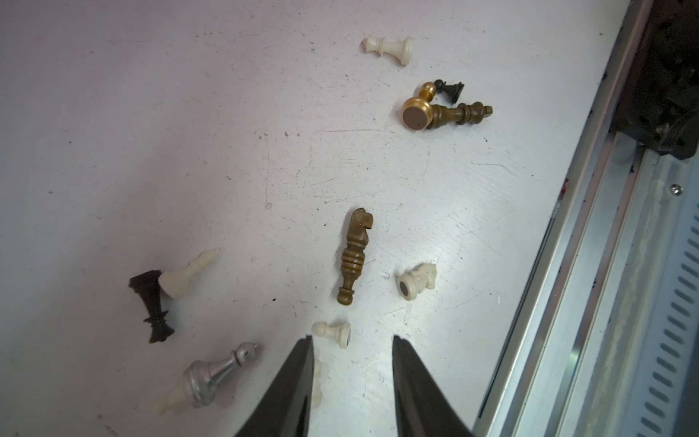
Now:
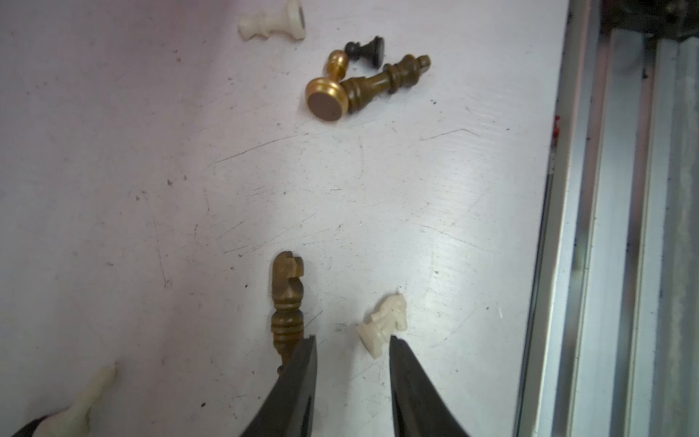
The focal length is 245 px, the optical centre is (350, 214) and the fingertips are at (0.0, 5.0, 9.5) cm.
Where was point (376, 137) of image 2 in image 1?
[441, 151]
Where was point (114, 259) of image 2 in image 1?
[233, 175]
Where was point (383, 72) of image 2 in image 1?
[458, 107]
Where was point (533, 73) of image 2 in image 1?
[557, 143]
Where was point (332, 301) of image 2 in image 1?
[384, 255]
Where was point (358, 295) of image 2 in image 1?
[403, 256]
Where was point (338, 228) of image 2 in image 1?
[399, 205]
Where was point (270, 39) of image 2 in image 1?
[382, 57]
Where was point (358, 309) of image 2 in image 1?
[401, 266]
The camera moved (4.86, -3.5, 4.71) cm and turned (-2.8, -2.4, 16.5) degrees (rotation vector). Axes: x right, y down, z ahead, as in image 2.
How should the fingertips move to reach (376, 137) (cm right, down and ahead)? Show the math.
Match in image 1: (441, 151)
Lens distortion: small
With the camera's turn undone = (441, 151) rotated by (2.8, 2.4, -16.5) degrees = (430, 112)
Disparity in x = 430 − 376 = 54 px
Pixels from centre = 430 − 350 = 80 px
Depth = (focal length × move right − pixels from centre × move ahead) / disparity = (245 × 4.86 − 80 × 4.71) / 54 = (1190.7 − 376.8) / 54 = 813.9 / 54 = 15.1 cm
Right of the camera ≈ 1.6 cm
Down from the camera ≈ -4.4 cm
From the fingertips = (right, down, depth) − fingertips = (1.6, -4.4, 15.1) − (0.0, 5.0, 9.5) = (1.6, -9.4, 5.6) cm
If I closed now, would that point be between the fingertips? no
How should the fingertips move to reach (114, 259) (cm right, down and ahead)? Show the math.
Match in image 1: (233, 175)
Lens distortion: small
With the camera's turn undone = (233, 175) rotated by (2.8, 2.4, -16.5) degrees = (237, 197)
Disparity in x = 237 − 114 = 123 px
Pixels from centre = 237 − 350 = -113 px
Depth = (focal length × move right − pixels from centre × move ahead) / disparity = (245 × 4.86 − (-113) × 4.71) / 123 = (1190.7 − (-532.23)) / 123 = 1722.93 / 123 = 14.0 cm
Right of the camera ≈ -13.6 cm
Down from the camera ≈ 2.4 cm
From the fingertips = (right, down, depth) − fingertips = (-13.6, 2.4, 14.0) − (0.0, 5.0, 9.5) = (-13.6, -2.6, 4.5) cm
If I closed now, would that point be between the fingertips? no
